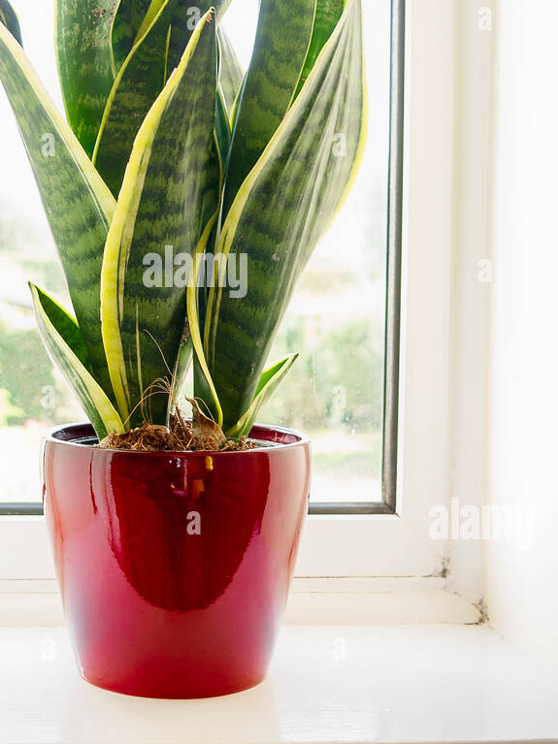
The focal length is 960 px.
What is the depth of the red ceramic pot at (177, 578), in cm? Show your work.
Opposite edges: (176, 453), (176, 698)
True span ≈ 16.7 cm
Apparent span = 698 - 453 = 245 px
Distance = focal length × true span / apparent span = 960 × 16.7 / 245 = 65.4 cm
